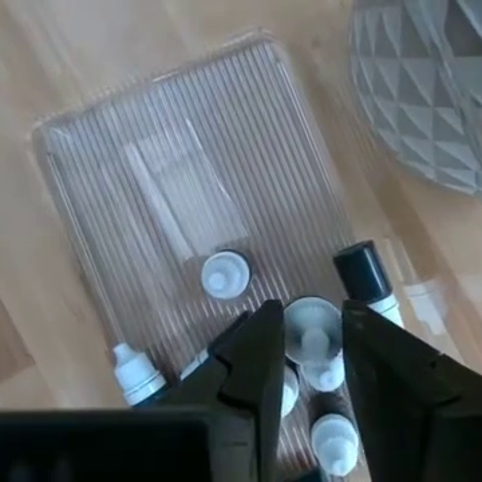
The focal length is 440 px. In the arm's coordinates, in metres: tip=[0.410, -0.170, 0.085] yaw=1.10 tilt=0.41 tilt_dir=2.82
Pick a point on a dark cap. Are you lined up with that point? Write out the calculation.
Dark cap: at (359, 268)
Going straight down, the gripper lands at: (310, 291)
Gap right in the image ≈ 0.020 m
Gap up in the image ≈ 0.010 m
Image right, in the arm's axes = (cos(yaw), sin(yaw)) = (cos(1.10), sin(1.10)) = (0.454, 0.891)
Image up, in the arm's axes = (-sin(yaw), cos(yaw)) = (-0.891, 0.454)
Move = gap right · image right + gap up · image up = 0.020 · (0.454, 0.891) + 0.010 · (-0.891, 0.454) = (0.000, 0.022) m
Goal = tip + move = (0.410, -0.170) + (0.000, 0.022) = (0.410, -0.148) m
Length of the move = √(0.000² + 0.022²) = 0.022 m
Lined up (within 0.02 m)? 0.022 ≥ 0.02, so no
